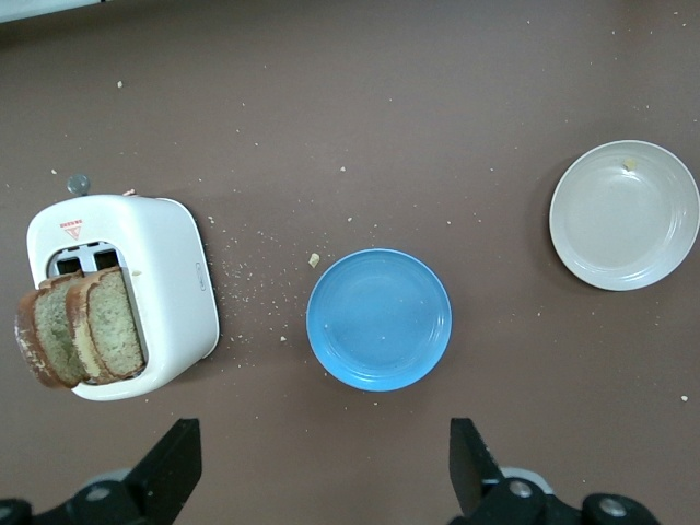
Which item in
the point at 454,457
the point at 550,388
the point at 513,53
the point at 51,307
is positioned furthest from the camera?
the point at 550,388

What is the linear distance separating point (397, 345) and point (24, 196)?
570 mm

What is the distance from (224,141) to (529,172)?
42.0 cm

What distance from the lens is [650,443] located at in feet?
1.98

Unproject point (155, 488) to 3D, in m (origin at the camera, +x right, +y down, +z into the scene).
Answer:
(-0.055, 0.061, 0.116)

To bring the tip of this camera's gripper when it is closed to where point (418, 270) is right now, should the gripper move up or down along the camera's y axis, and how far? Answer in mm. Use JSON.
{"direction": "up", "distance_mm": 58}

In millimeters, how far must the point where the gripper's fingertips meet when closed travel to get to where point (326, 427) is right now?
486

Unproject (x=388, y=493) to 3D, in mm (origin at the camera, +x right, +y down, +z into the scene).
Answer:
(52, 336, 624)

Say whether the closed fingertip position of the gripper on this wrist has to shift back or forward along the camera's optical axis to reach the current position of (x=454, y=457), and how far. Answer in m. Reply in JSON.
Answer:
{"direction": "back", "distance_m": 0.023}

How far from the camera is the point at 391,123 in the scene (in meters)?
0.57

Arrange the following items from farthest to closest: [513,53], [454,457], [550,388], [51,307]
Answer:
[550,388] > [513,53] > [51,307] > [454,457]

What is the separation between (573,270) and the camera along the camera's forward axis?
0.57 meters

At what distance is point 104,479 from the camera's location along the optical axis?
0.11m

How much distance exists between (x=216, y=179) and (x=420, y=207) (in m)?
0.29

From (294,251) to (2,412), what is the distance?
503 mm

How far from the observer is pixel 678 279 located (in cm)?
58.1

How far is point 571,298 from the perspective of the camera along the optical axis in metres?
0.59

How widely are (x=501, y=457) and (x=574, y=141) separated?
1.501ft

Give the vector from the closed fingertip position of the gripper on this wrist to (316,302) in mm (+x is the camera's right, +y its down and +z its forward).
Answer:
(-41, -14, 417)

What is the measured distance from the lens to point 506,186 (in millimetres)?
578

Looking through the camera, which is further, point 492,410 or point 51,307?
point 492,410

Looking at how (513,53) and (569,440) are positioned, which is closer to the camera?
(513,53)

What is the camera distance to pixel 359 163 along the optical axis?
581 millimetres

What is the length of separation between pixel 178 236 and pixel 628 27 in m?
0.64

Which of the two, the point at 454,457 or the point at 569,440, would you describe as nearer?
the point at 454,457

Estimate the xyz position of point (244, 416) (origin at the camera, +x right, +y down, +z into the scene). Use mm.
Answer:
(-160, 218, 620)

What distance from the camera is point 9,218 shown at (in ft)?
1.97
